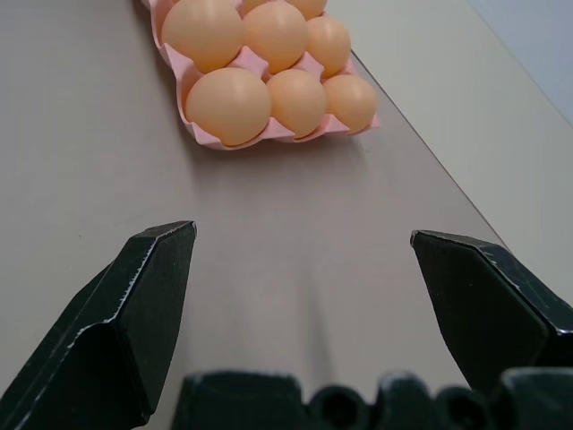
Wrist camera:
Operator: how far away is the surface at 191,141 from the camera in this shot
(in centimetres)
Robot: 19.5cm
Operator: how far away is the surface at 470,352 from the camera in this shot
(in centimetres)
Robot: 7.5cm
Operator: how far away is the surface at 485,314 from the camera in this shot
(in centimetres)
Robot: 7.0cm
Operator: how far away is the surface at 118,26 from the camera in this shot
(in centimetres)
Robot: 20.7cm
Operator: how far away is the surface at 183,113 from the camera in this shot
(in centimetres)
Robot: 17.4cm
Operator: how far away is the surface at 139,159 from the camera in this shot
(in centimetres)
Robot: 17.6cm
